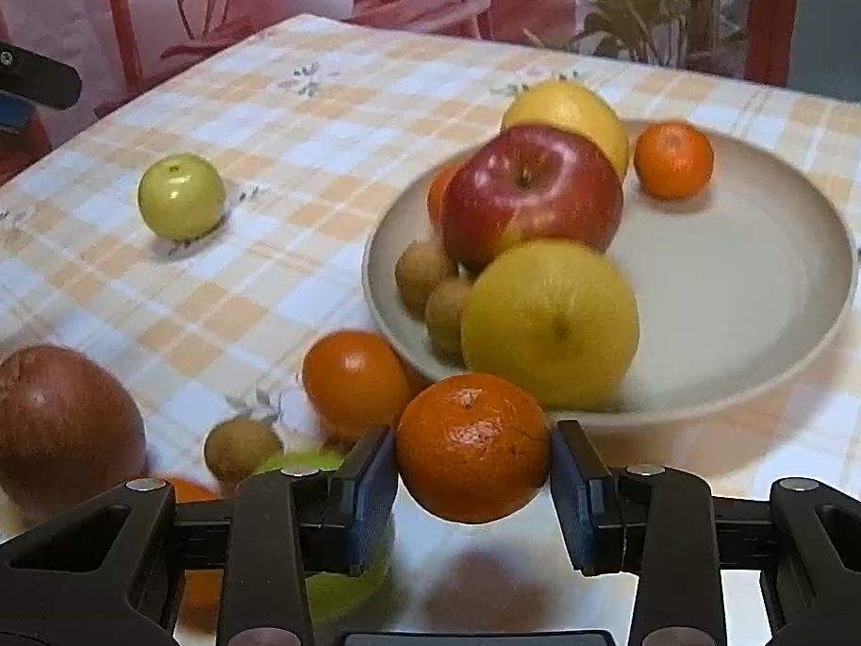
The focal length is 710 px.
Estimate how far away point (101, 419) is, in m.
0.206
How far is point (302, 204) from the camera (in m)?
0.374
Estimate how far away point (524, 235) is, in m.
0.242
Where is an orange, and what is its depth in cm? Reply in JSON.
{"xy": [471, 438], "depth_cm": 13.3}
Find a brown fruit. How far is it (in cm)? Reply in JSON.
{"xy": [62, 430], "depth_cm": 19.4}
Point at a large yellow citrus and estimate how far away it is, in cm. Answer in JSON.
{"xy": [560, 102], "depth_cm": 30.4}
